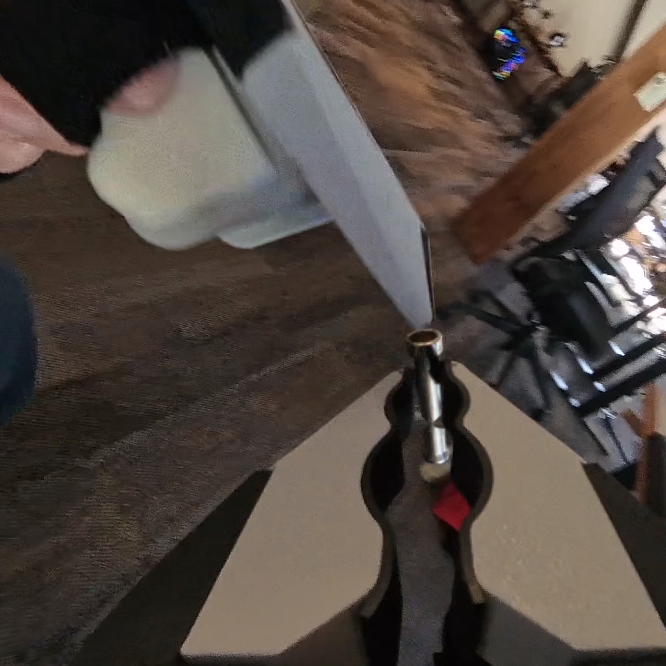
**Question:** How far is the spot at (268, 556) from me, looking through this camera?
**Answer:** 3.0 inches

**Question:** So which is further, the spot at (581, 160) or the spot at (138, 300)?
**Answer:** the spot at (581, 160)

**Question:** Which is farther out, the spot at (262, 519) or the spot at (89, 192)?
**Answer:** the spot at (89, 192)

